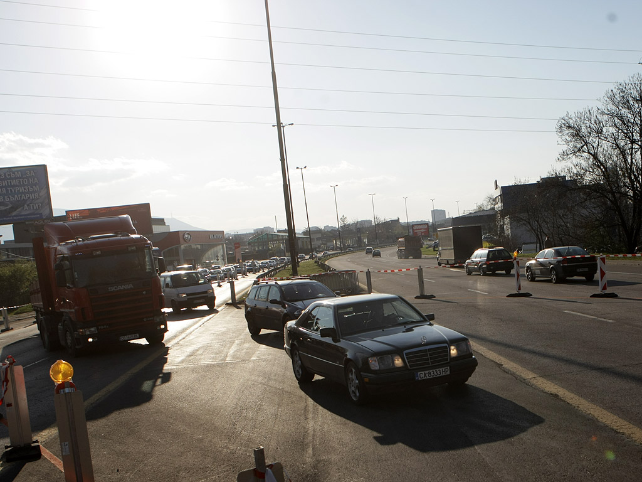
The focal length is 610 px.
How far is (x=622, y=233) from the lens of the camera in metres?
50.0

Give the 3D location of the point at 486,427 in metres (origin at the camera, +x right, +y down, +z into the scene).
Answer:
(1.73, 1.94, 6.38)

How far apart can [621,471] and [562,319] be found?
978 cm

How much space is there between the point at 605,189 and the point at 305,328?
4432 cm

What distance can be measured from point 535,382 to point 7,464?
6.55 metres

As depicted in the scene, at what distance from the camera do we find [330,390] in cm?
912

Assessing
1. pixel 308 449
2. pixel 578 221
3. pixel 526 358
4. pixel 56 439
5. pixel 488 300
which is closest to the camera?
pixel 308 449

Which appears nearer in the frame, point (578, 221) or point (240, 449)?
point (240, 449)

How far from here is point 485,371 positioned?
9258 mm

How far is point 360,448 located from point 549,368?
421 cm

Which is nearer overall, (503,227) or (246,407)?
(246,407)

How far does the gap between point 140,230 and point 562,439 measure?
203 ft

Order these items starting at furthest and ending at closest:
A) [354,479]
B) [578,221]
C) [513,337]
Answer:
[578,221]
[513,337]
[354,479]

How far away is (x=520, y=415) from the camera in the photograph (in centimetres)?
669

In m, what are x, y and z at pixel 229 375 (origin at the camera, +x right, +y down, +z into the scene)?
(-1.64, 2.40, 10.91)

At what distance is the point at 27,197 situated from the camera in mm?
31109

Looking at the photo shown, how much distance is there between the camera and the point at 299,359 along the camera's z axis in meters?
9.79

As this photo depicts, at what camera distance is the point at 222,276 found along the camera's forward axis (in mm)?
73250

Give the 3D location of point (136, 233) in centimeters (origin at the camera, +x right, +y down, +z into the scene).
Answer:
(-534, -23, 1775)

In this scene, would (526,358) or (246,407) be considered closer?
(246,407)

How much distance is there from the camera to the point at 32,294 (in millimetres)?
20609

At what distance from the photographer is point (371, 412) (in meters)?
7.57

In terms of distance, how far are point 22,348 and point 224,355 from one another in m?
10.4
